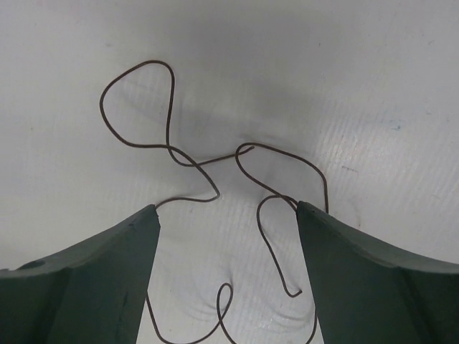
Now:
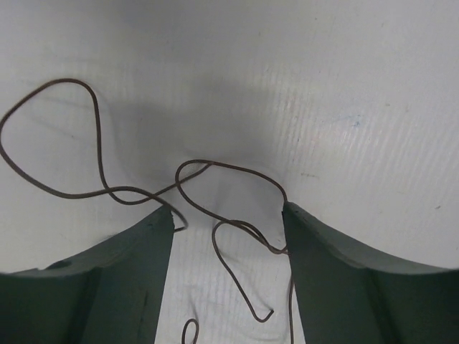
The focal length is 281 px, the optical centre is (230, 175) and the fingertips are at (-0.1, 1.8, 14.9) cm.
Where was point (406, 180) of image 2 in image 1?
[442, 185]
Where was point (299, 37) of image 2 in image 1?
[352, 50]
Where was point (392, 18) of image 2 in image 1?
[439, 37]
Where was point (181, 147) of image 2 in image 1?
[242, 131]
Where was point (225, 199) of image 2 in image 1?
[273, 178]
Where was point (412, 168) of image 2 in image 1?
[449, 174]
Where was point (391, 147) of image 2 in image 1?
[429, 153]
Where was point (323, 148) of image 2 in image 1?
[364, 146]
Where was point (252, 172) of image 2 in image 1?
[299, 158]
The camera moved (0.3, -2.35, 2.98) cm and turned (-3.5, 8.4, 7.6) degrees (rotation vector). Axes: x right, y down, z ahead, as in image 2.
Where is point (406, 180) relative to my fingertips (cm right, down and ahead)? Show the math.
In image 1: (442, 185)
Lens distortion: small
Corrected for the turn = (442, 185) rotated by (3.5, -8.4, -7.6) degrees = (382, 145)
Parallax in y = 145 - 180 = -35 px
Pixels from centre = 145 - 175 = -30 px
Depth = (focal length * move down - pixels from centre * move ahead) / parallax = (281 * (-2.35) - (-30) * 2.98) / (-35) = (-660.35 - (-89.4)) / (-35) = -570.95 / (-35) = 16.3 cm
Right of the camera = (x - centre x) * depth / focal length = (406 - 230) * 16.3 / 281 = 10.2 cm
Down from the camera = (y - centre y) * depth / focal length = (180 - 175) * 16.3 / 281 = 0.3 cm
Offset = (right, down, depth) - fingertips = (10.2, 0.3, 16.3) - (-0.1, 1.8, 14.9) = (10.3, -1.5, 1.4) cm
Between the fingers? no
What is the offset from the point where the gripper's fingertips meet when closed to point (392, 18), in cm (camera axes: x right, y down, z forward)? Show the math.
In image 1: (439, 37)
Lens distortion: small
Corrected for the turn = (439, 37) rotated by (3.5, -8.4, -7.6) degrees = (367, 6)
Parallax in x = 367 - 392 = -25 px
Pixels from centre = 367 - 230 = 137 px
Depth = (focal length * move right - pixels from centre * move ahead) / parallax = (281 * 0.3 - 137 * 2.98) / (-25) = (84.3 - 408.26) / (-25) = -323.96 / (-25) = 13.0 cm
Right of the camera: about 7.6 cm
Down from the camera: about -7.4 cm
Offset = (right, down, depth) - fingertips = (7.6, -7.4, 13.0) - (-0.1, 1.8, 14.9) = (7.7, -9.2, -1.9) cm
Between the fingers? no
